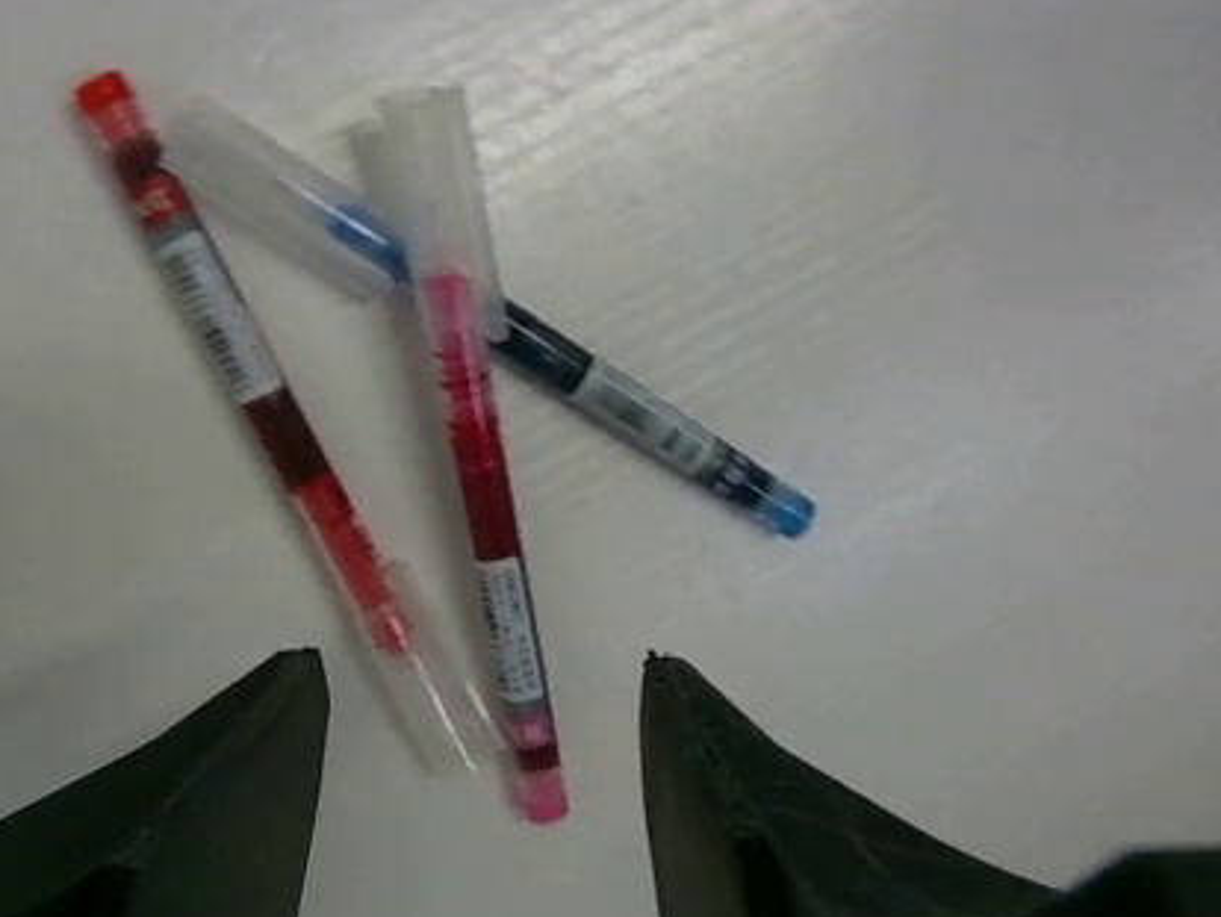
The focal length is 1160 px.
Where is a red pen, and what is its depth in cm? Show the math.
Location: (437, 703)
Edges: (92, 81), (471, 764)
Size in the image = sqrt((471 - 92)**2 + (764 - 81)**2) = 781 px
Real size ~ 14.2 cm
Depth = focal length * real size / size in the image = 1160 * 14.2 / 781 = 21.1 cm
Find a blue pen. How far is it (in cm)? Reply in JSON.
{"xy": [234, 166], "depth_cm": 19.9}
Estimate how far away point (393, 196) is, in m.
0.20
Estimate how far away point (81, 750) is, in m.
0.21
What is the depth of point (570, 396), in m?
0.22
